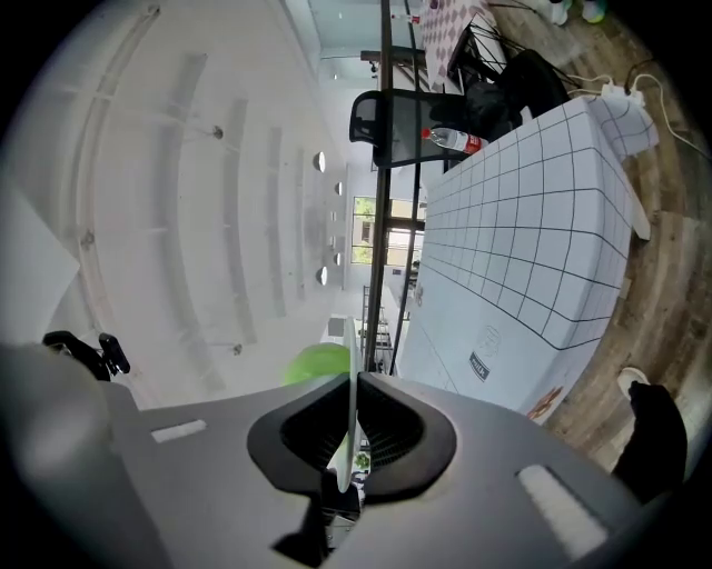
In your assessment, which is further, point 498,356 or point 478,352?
point 478,352

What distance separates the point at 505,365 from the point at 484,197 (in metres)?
0.43

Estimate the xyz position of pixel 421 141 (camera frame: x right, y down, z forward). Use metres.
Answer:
(0.302, -0.688, 0.617)

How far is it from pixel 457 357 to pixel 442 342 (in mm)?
118

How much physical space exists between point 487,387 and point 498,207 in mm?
439

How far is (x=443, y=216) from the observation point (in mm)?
632

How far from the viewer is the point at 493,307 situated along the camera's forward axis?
0.34m

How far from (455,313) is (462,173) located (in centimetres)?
49.1

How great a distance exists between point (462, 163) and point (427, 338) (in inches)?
28.60

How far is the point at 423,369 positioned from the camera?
0.72 meters

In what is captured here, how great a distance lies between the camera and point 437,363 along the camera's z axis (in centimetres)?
58.9

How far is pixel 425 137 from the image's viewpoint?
1.349 ft

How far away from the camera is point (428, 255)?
2.584ft

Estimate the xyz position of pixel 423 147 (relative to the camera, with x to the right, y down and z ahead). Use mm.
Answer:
(310, -657, 622)

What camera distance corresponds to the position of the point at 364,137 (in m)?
0.65

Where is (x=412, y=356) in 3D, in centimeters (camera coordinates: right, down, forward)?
(32.3, 40.6, 91.8)

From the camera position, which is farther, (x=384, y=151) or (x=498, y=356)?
(x=384, y=151)

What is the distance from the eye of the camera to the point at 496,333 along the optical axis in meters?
0.32

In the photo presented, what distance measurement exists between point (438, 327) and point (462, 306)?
0.18 metres

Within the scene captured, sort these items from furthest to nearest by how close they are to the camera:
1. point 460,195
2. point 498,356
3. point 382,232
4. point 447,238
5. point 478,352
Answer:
1. point 382,232
2. point 447,238
3. point 460,195
4. point 478,352
5. point 498,356

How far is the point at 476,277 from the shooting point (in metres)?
0.41

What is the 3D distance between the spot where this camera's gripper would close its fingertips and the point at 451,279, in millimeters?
583

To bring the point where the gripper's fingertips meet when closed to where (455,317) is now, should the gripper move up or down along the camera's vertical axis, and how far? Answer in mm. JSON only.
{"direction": "down", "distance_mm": 48}

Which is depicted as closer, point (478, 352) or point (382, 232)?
point (478, 352)

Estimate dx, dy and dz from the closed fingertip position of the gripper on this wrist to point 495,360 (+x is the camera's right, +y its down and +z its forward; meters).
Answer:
(0.325, 0.116, 0.195)

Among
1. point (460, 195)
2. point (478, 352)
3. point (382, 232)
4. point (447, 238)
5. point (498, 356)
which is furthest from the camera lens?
point (382, 232)
